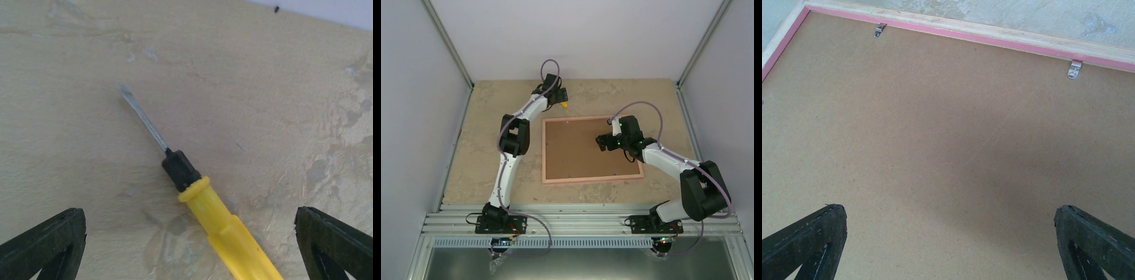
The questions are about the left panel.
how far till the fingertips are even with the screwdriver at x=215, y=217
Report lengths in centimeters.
1.6 cm
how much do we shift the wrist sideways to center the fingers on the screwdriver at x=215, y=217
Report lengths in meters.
0.013 m right
